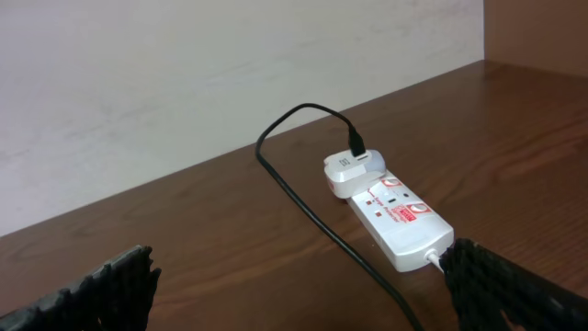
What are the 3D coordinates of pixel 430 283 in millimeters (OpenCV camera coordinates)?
(121, 104, 258)

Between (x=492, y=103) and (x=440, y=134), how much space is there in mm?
125

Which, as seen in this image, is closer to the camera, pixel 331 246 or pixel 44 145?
pixel 331 246

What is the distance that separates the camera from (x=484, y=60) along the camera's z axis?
26.14 inches

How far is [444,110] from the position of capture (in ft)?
1.693

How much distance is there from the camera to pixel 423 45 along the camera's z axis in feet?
2.045

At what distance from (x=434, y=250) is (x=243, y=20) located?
47.4 cm

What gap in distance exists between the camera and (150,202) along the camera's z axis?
21.00 inches

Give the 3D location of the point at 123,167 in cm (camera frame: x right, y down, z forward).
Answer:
(-33.1, 0.7, 58.5)

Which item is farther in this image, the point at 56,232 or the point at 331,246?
the point at 56,232

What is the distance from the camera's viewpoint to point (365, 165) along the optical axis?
13.61 inches

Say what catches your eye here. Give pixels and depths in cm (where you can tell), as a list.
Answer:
- black cable (299, 202)
- white adapter (347, 170): 34.4 cm
- socket (399, 216): 30.0 cm

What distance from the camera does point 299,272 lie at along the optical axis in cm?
30.7

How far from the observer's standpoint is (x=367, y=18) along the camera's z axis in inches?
22.64

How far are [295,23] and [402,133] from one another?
0.280m

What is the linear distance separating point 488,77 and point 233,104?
50.1 cm

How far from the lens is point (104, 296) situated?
0.236ft

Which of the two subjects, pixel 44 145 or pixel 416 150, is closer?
pixel 416 150
